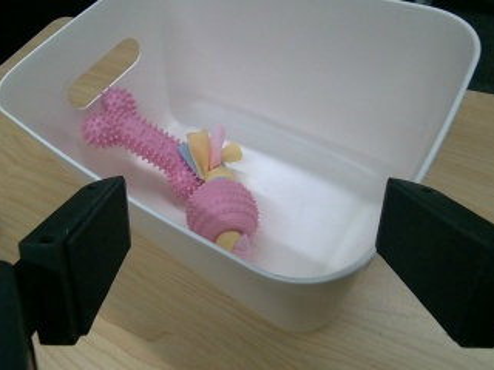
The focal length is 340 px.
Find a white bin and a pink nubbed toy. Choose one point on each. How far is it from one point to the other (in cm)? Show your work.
White bin: at (329, 79), depth: about 26.2 cm
Pink nubbed toy: at (221, 204), depth: about 24.9 cm
Gap across the image: about 12.9 cm
Depth gap = 26.2 - 24.9 = 1.3 cm
Straight-line distance = sqrt(gap across the image^2 + depth gap^2) = sqrt(12.9^2 + 1.3^2) = 13.0 cm
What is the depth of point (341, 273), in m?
0.117
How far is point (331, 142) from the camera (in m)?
0.306
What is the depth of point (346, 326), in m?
0.240
